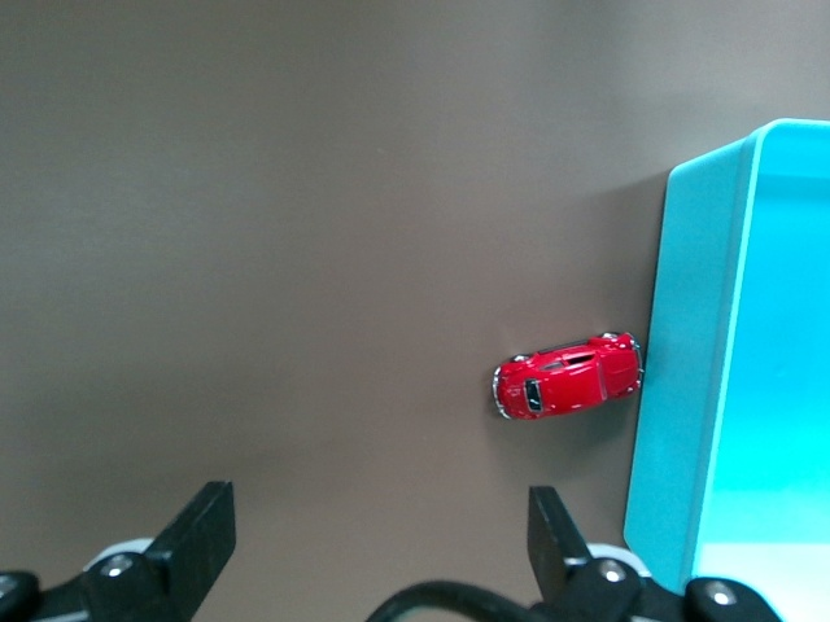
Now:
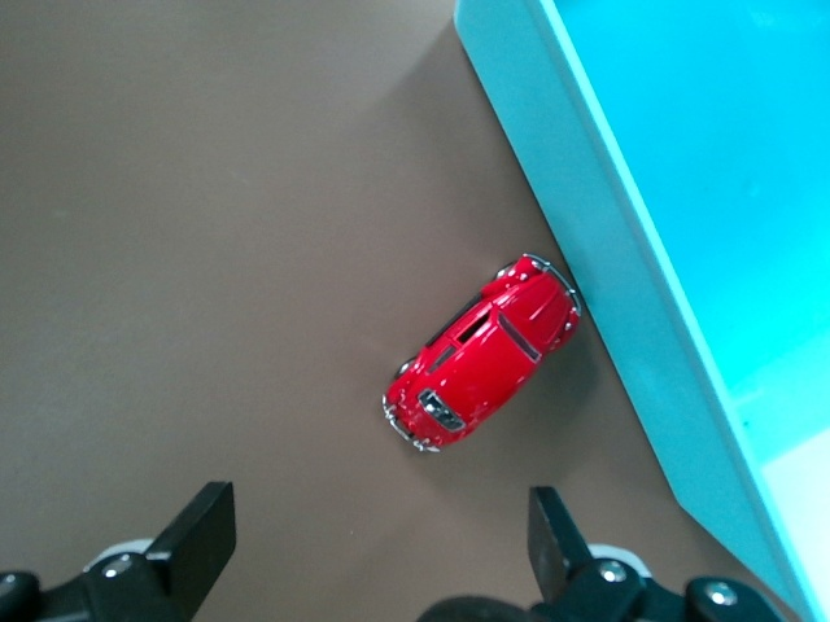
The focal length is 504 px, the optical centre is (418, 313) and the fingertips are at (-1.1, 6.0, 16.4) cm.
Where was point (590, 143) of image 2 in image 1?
[723, 284]
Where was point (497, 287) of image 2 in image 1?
[601, 342]
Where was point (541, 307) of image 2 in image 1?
[622, 370]
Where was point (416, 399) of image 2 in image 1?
[522, 380]
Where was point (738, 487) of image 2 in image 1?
[682, 538]
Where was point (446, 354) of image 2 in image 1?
[555, 365]
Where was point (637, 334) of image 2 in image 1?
[670, 416]
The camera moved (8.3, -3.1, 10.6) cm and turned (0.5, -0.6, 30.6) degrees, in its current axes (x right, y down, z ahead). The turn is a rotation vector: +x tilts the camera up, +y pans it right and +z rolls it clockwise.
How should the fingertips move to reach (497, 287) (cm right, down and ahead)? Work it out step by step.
In image 1: (601, 342)
Lens distortion: small
Without the rotation = (601, 342) rotated by (-0.5, 0.6, -30.6) degrees = (597, 247)
Disparity in x = 597 - 497 = 100 px
Pixels from centre = 597 - 418 = 179 px
Depth = (focal length × move right - pixels from centre × move ahead) / disparity = (504 × 8.3 - 179 × 10.6) / 100 = (4183.2 - 1897.4) / 100 = 2285.8 / 100 = 22.9 cm
Right of the camera = (x - centre x) × depth / focal length = (497 - 418) × 22.9 / 504 = 3.6 cm
Down from the camera = (y - centre y) × depth / focal length = (287 - 313) × 22.9 / 504 = -1.2 cm
Offset = (right, down, depth) - fingertips = (3.6, -1.2, 22.9) - (-1.1, 6.0, 16.4) = (4.7, -7.2, 6.5) cm
Between the fingers? no
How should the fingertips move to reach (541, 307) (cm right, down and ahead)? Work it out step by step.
In image 1: (622, 370)
Lens distortion: small
Without the rotation = (622, 370) rotated by (-0.5, 0.6, -30.6) degrees = (630, 261)
Disparity in x = 630 - 541 = 89 px
Pixels from centre = 630 - 418 = 212 px
Depth = (focal length × move right - pixels from centre × move ahead) / disparity = (504 × 8.3 - 212 × 10.6) / 89 = (4183.2 - 2247.2) / 89 = 1936 / 89 = 21.8 cm
Right of the camera = (x - centre x) × depth / focal length = (541 - 418) × 21.8 / 504 = 5.3 cm
Down from the camera = (y - centre y) × depth / focal length = (307 - 313) × 21.8 / 504 = -0.3 cm
Offset = (right, down, depth) - fingertips = (5.3, -0.3, 21.8) - (-1.1, 6.0, 16.4) = (6.4, -6.3, 5.4) cm
Between the fingers? no
